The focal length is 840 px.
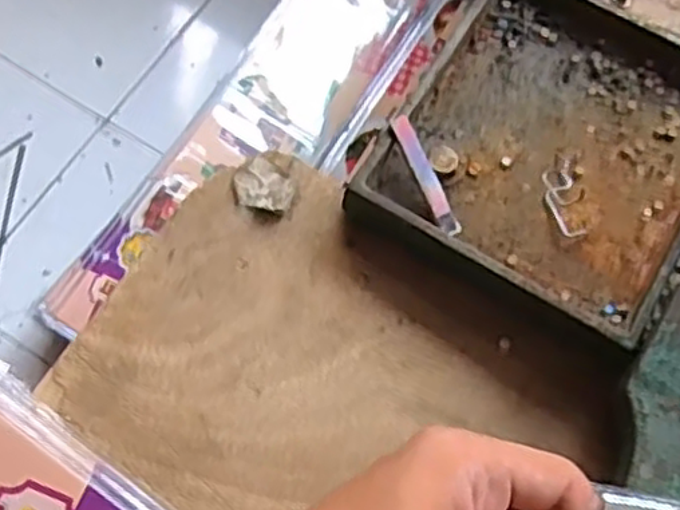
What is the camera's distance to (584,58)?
398 millimetres

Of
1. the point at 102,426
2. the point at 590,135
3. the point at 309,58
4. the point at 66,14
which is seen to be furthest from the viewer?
the point at 66,14

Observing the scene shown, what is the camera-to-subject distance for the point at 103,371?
34.5 centimetres

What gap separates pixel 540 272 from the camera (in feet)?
1.177

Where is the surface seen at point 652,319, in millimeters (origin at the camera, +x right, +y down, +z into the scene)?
(124, 25, 340)

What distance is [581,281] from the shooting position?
0.358 meters

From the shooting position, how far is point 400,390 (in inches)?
13.87

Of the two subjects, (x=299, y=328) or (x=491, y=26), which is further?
(x=491, y=26)

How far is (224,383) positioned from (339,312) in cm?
5.7

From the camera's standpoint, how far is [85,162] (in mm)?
1184

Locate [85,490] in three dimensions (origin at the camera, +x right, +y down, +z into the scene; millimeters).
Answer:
(-91, 85, 296)

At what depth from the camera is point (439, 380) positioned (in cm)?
35.6

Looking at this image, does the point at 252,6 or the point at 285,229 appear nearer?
the point at 285,229

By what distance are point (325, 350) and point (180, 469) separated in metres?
0.077

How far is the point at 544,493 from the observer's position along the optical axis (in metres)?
0.274

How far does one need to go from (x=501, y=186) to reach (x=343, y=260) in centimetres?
7.6

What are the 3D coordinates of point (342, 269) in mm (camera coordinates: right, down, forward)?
(1, 6, 366)

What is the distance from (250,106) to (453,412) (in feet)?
2.279

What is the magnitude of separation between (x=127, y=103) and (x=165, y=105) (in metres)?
0.057

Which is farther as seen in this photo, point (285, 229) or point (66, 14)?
point (66, 14)

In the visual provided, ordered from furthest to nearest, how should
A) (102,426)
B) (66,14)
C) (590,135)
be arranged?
(66,14) → (590,135) → (102,426)

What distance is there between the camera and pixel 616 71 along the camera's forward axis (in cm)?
39.6

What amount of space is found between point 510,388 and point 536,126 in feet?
0.391
